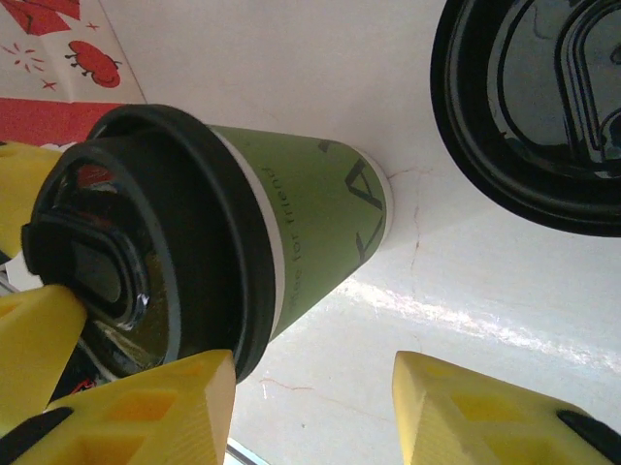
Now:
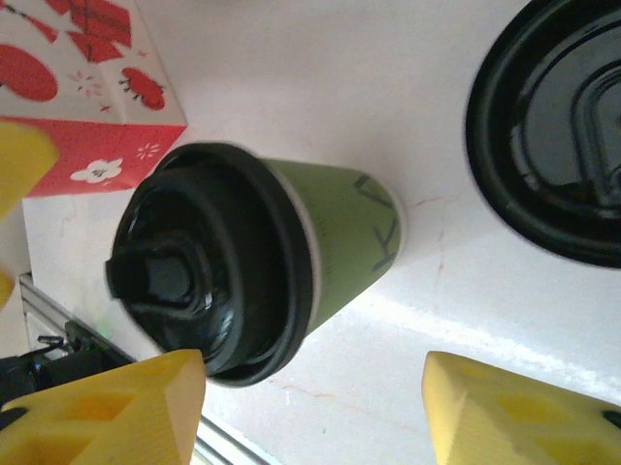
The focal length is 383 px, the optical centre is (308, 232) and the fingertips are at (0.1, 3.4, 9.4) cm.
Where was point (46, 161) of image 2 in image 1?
out of view
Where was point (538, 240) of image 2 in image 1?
[521, 208]
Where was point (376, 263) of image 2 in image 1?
[356, 250]
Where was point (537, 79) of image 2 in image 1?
[515, 17]
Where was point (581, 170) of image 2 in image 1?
[568, 123]
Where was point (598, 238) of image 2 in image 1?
[590, 202]
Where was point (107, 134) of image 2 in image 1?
[52, 113]
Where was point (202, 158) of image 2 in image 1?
[135, 125]
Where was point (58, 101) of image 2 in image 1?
out of view
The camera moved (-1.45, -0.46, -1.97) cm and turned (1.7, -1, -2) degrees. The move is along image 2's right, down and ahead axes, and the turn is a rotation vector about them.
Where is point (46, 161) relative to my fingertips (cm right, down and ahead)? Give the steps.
Match in image 1: out of view, so can't triangulate
Depth by eye ≈ 17.6 cm
Right of the camera ≈ -12.2 cm
Down from the camera ≈ -3.3 cm
From the fingertips = (right, down, depth) - fingertips = (-12.2, -3.3, 17.6) - (0.1, 3.4, 9.4) = (-12.3, -6.7, 8.2) cm
Between the fingers? no
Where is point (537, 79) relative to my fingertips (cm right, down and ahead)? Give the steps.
Match in image 1: (515, 17)
Lens distortion: small
Without the rotation = (515, 17) rotated by (-1.7, 1, 2) degrees = (528, 37)
Shift in y = 37 - 79 = -42 px
Pixels from centre = 37 - 232 = -195 px
Depth = (focal length * move down - pixels from centre * move ahead) / shift = (383 * (-0.46) - (-195) * (-1.97)) / (-42) = (-176.18 - 384.15) / (-42) = -560.33 / (-42) = 13.3 cm
Right of the camera ≈ 8.1 cm
Down from the camera ≈ -5.4 cm
From the fingertips = (right, down, depth) - fingertips = (8.1, -5.4, 13.3) - (0.1, 3.4, 9.4) = (8.0, -8.8, 3.9) cm
Between the fingers? no
